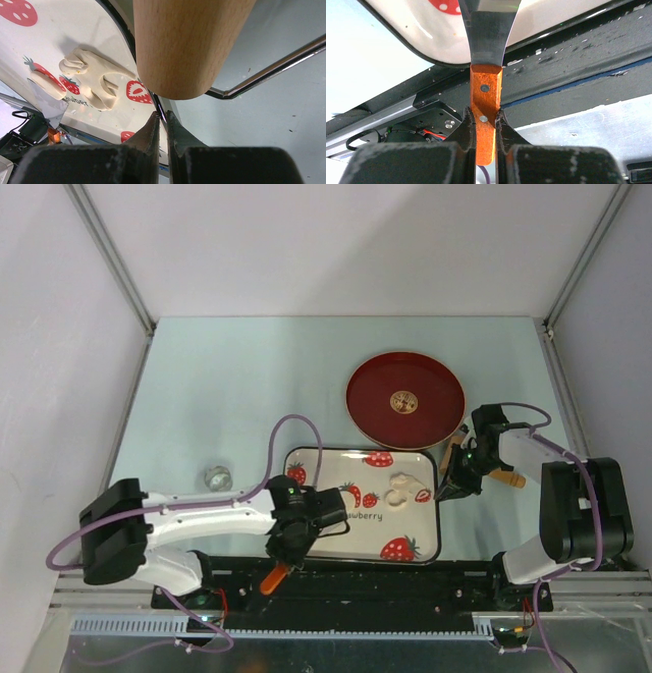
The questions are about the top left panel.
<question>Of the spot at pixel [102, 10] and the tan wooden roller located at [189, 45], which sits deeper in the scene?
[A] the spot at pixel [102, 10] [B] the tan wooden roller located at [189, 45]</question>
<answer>[A] the spot at pixel [102, 10]</answer>
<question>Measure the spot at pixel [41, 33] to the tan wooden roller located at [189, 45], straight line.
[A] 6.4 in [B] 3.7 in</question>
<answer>[A] 6.4 in</answer>
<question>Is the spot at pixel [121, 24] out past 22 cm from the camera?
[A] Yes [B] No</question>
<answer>[B] No</answer>
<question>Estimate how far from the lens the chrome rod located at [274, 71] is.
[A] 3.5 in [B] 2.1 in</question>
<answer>[A] 3.5 in</answer>
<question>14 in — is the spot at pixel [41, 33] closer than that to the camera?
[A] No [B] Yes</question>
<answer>[B] Yes</answer>
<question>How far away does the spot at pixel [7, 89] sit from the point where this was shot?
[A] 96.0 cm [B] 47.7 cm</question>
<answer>[B] 47.7 cm</answer>
